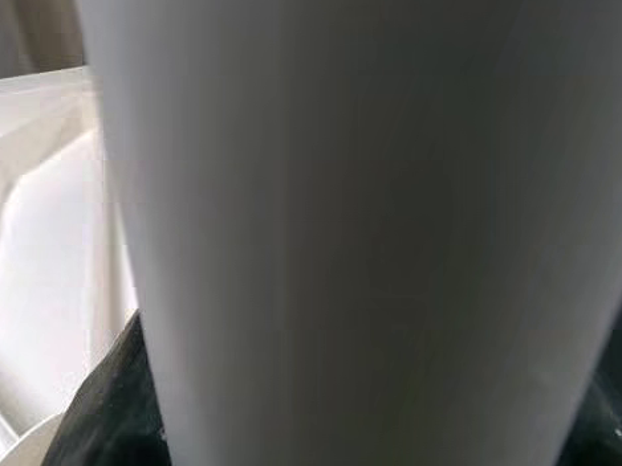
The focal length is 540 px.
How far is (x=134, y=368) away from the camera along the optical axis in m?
0.07

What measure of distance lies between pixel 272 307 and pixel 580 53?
3.4 centimetres

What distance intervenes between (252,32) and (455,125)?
0.02m

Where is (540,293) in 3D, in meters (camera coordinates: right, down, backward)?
(0.023, 0.006, -0.055)

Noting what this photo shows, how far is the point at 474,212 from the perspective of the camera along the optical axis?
4.4 cm

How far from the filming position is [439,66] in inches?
1.51

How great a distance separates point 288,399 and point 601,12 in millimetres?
46

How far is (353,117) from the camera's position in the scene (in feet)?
0.13

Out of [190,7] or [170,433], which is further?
[170,433]

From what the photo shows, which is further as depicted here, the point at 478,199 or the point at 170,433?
the point at 170,433

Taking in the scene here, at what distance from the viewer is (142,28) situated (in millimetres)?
44

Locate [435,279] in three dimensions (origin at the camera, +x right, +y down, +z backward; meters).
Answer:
(0.010, 0.004, -0.046)

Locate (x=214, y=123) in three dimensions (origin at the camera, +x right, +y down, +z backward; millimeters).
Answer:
(-8, -9, -43)

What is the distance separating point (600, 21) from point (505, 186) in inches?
0.60

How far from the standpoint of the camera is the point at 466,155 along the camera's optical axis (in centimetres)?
4.2

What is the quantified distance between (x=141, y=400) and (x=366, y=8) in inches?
1.95

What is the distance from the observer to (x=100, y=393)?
63 millimetres

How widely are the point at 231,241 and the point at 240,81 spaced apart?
1.4cm

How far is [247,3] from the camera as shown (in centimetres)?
3.8

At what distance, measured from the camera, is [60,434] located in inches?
2.37
